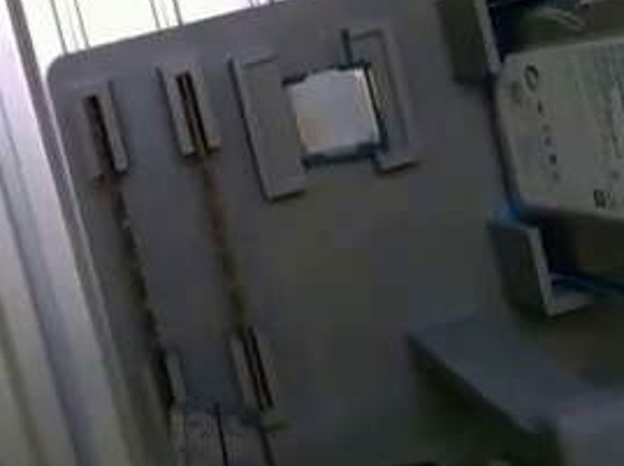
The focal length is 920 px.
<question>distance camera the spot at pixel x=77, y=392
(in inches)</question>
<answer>14.8 in</answer>
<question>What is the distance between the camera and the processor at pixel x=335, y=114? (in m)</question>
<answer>0.366 m</answer>
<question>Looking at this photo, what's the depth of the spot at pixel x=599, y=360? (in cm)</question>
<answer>41.4 cm</answer>
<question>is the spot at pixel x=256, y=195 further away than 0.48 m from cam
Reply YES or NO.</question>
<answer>NO</answer>
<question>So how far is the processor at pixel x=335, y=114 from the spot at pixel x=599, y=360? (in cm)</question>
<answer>15.5 cm</answer>
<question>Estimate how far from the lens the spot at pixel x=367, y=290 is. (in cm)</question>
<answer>38.6 cm</answer>
